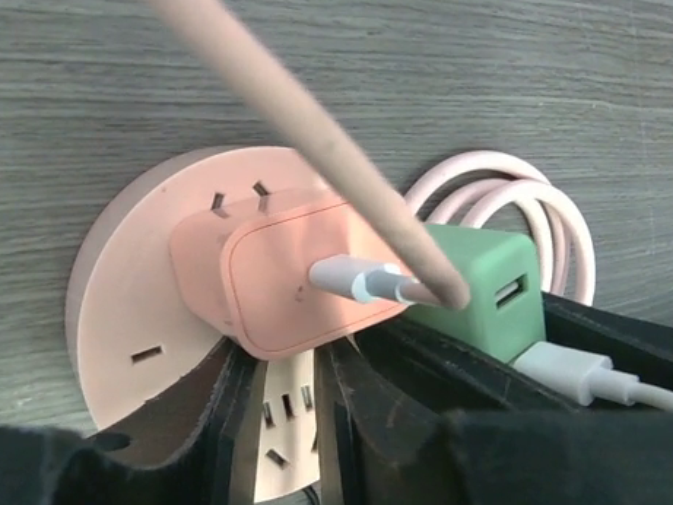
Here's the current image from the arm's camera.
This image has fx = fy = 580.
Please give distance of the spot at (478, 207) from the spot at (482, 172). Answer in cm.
2.0

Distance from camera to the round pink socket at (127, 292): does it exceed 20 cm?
no

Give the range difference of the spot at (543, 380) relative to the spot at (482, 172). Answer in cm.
-10.2

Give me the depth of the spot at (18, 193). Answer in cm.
14.2

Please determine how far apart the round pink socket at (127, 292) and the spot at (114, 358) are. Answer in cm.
1.7

